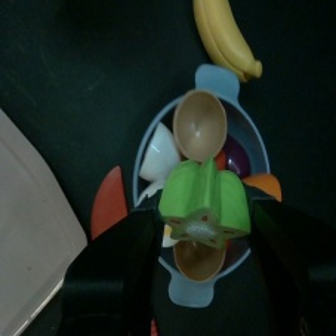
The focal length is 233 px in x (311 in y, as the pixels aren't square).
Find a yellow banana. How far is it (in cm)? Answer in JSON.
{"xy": [224, 28], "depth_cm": 31.2}
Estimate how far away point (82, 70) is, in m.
0.31
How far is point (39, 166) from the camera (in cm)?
28.1
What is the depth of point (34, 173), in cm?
27.9
